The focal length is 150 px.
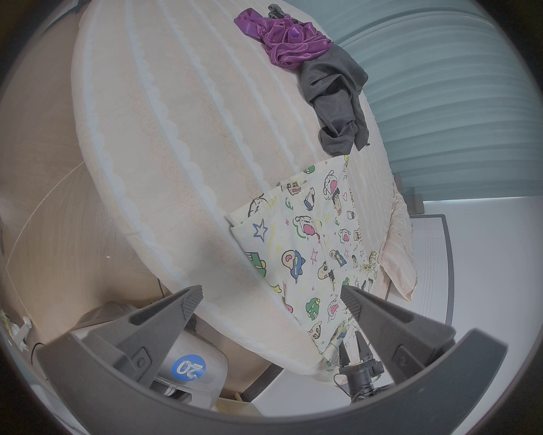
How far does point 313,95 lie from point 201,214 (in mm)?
332

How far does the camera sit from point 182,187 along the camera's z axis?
0.447ft

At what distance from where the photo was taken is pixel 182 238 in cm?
13.7

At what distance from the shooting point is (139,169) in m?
0.110

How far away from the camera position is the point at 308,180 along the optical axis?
0.830 ft

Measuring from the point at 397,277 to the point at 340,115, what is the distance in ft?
2.762

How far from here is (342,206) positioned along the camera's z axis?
0.340m

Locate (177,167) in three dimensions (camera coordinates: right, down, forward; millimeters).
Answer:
(-96, -52, 133)

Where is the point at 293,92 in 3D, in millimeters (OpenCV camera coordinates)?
(50, -268, 254)

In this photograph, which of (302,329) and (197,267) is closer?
(197,267)

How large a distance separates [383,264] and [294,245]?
0.656m

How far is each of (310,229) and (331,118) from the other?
0.843 ft

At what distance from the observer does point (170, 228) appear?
0.131 m

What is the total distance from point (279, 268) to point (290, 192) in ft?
0.363

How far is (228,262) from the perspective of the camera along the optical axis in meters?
0.165

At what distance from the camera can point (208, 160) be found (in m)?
0.153

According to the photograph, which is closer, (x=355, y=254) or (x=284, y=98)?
(x=284, y=98)

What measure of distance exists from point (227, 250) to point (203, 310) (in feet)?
0.262

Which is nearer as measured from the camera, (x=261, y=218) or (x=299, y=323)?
(x=261, y=218)

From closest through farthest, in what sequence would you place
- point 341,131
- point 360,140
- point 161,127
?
point 161,127
point 341,131
point 360,140

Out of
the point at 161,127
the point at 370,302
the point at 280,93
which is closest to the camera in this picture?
the point at 370,302

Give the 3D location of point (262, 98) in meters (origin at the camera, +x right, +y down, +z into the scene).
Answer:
(-0.013, -0.199, 0.205)

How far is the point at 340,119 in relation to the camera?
0.279 m
